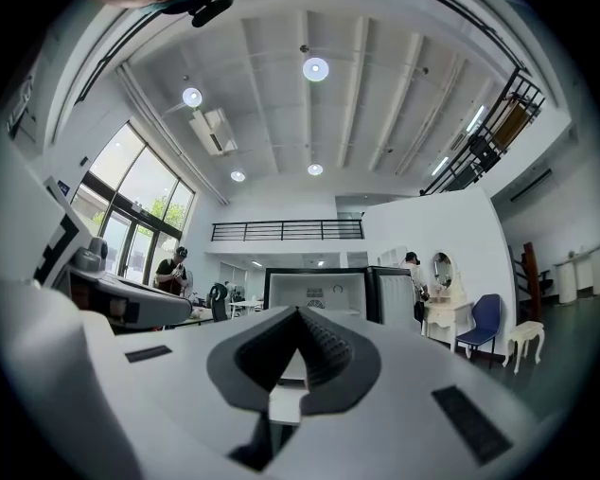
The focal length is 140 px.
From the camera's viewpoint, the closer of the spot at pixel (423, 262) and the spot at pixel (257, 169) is the spot at pixel (423, 262).
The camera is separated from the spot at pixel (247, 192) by 558 centimeters.
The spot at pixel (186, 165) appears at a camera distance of 358 centimeters.
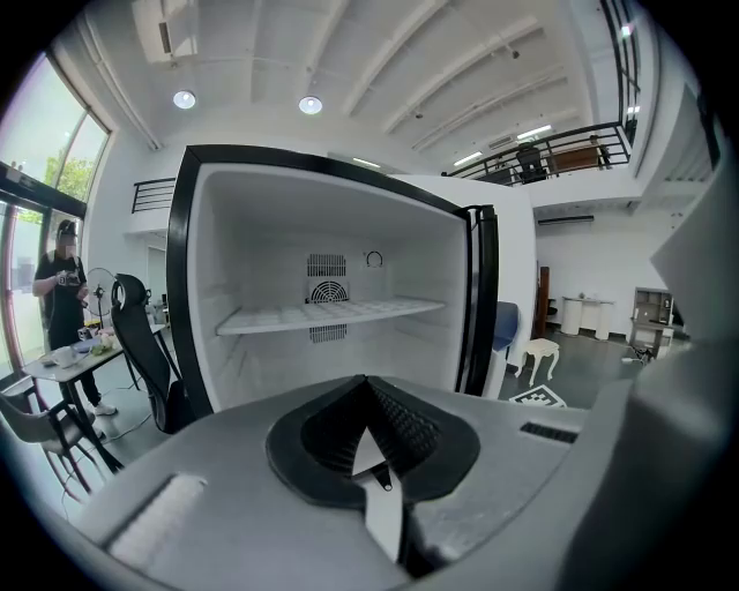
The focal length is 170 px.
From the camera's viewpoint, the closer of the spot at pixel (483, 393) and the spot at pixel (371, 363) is the spot at pixel (483, 393).
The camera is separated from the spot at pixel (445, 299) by 32 centimeters.
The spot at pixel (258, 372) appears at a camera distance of 31 centimeters.
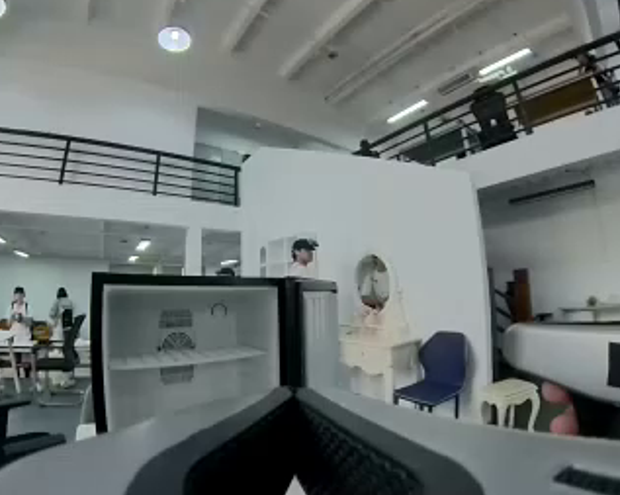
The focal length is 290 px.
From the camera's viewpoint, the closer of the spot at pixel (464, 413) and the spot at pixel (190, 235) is the spot at pixel (464, 413).
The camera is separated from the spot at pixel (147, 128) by 414 centimeters.
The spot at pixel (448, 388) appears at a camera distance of 197 centimeters.
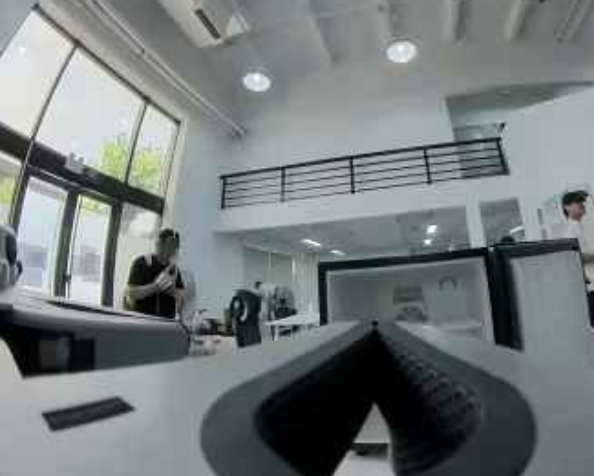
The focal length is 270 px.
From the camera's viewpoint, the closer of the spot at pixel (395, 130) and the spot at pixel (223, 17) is the spot at pixel (223, 17).
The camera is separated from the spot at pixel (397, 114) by 459 centimeters.
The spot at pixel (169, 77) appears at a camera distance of 445 centimeters.
